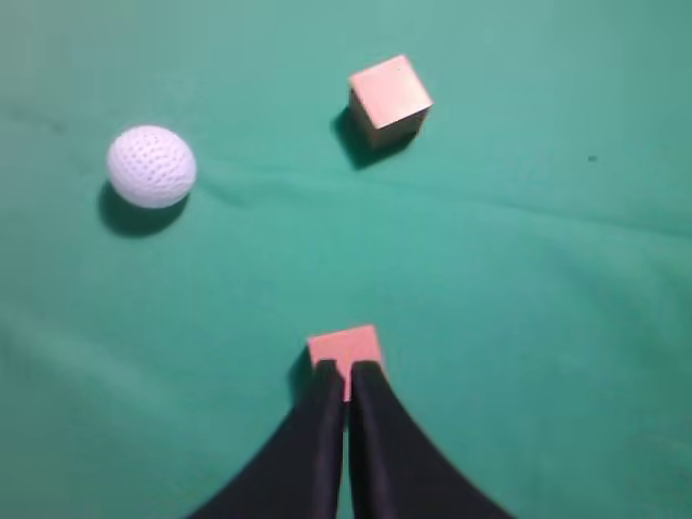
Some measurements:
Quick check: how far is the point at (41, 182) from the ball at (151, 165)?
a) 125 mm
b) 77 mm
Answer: b) 77 mm
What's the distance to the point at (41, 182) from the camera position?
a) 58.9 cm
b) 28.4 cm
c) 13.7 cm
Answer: b) 28.4 cm
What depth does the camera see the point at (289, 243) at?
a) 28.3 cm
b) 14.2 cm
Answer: a) 28.3 cm
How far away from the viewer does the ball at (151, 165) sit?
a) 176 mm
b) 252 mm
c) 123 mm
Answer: b) 252 mm
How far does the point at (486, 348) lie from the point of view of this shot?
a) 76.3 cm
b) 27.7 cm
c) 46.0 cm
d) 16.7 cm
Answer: b) 27.7 cm
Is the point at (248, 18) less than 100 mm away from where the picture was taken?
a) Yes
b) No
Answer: b) No
